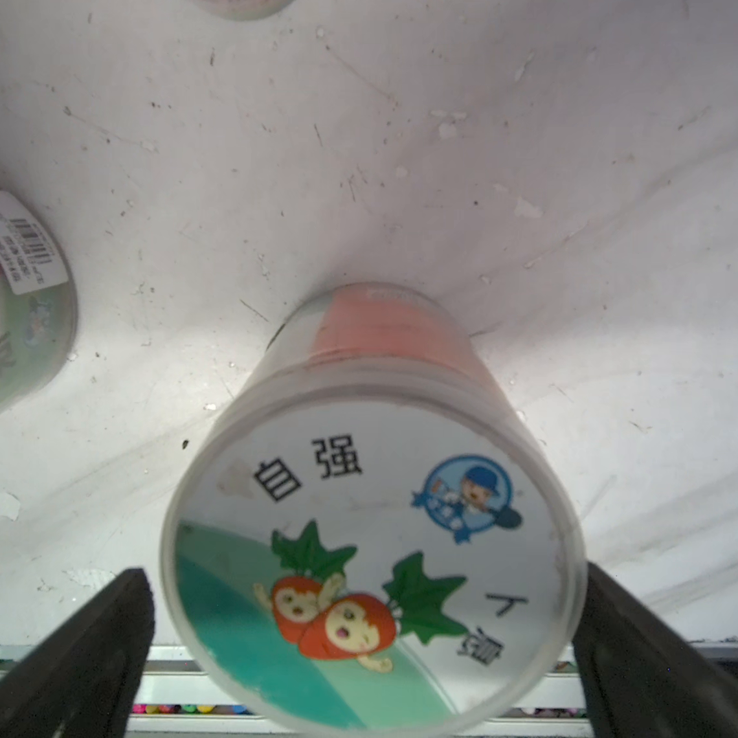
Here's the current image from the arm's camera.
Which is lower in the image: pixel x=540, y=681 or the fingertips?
pixel x=540, y=681
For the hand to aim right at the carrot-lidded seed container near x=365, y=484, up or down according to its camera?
up
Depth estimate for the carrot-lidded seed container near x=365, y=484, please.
about 7.5 cm
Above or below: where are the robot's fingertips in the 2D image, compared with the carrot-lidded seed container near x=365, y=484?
below
